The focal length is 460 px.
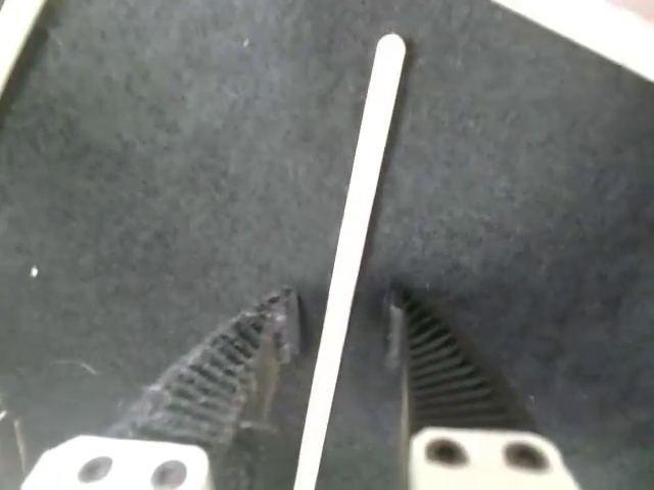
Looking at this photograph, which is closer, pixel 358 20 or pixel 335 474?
pixel 358 20

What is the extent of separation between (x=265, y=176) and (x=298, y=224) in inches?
0.59

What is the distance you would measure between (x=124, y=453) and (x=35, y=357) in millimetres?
80

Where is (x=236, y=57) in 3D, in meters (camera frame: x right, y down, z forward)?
(-0.019, -0.041, 0.106)

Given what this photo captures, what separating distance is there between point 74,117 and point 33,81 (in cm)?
1.1

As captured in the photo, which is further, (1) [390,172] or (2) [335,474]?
(2) [335,474]

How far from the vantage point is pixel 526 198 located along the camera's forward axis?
115 millimetres

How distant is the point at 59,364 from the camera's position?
0.453 feet

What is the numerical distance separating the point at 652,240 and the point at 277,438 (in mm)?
118

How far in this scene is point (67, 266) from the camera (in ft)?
0.42

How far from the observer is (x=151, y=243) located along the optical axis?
12.3cm

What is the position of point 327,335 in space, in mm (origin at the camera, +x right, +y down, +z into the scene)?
(2, 27, 131)

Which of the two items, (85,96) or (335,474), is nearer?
(85,96)

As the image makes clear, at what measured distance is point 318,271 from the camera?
12.2 cm

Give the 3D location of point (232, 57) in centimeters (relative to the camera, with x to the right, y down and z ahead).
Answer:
(-2.0, -4.1, 10.6)

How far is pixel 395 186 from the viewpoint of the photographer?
0.377 feet

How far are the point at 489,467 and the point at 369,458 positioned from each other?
0.08 m

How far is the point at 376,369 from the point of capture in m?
0.13

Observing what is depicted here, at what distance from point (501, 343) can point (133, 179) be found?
0.352 feet

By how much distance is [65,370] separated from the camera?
0.455 feet

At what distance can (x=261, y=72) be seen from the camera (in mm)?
107
